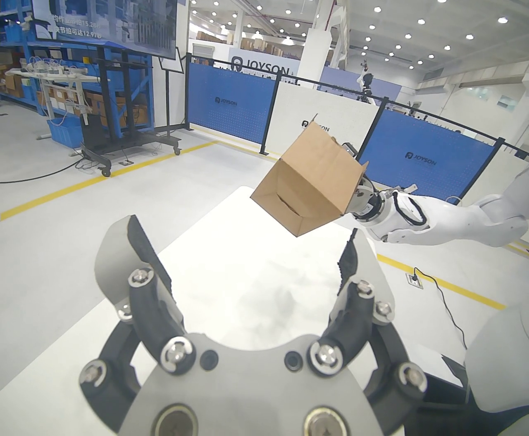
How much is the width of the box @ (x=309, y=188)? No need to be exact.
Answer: Looks like 0.08 m.
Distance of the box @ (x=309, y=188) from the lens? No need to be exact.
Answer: Approximately 0.18 m.
